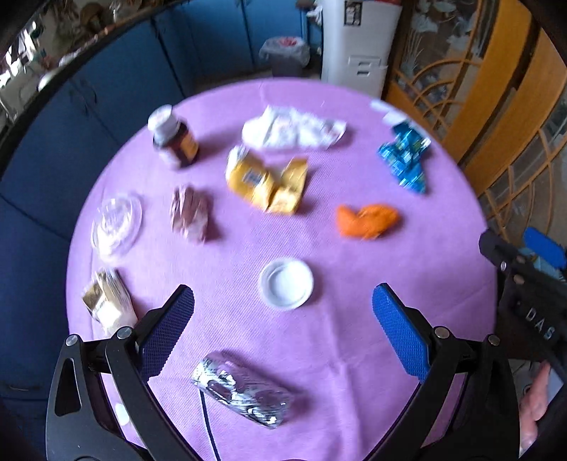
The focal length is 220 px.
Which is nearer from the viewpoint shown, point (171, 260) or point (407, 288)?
point (407, 288)

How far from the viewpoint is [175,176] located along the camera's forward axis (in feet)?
0.744

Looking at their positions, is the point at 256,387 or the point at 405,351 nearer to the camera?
the point at 405,351

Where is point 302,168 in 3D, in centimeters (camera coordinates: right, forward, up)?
(1.8, 20.1, 5.6)

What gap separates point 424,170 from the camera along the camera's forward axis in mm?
201

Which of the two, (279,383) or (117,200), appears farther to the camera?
(117,200)

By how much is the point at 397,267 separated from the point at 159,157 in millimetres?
299

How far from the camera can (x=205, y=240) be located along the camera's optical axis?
0.629ft

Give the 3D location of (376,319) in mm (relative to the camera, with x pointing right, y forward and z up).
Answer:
(75, 152, -73)

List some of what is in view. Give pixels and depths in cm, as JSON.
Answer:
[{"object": "white lid", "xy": [286, 283], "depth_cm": 17.1}, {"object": "silver foil wrapper", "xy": [243, 392], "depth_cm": 12.1}, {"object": "round tabletop", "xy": [354, 337], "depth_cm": 14.9}]

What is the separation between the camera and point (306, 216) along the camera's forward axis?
0.629ft

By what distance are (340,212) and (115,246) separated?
247 millimetres

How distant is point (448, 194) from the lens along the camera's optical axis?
187mm

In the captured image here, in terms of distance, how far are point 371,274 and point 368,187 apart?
84 mm

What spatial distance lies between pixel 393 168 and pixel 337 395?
211 mm

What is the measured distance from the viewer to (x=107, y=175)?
0.822ft

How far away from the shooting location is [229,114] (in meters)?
0.259

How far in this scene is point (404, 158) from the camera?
17.7 centimetres
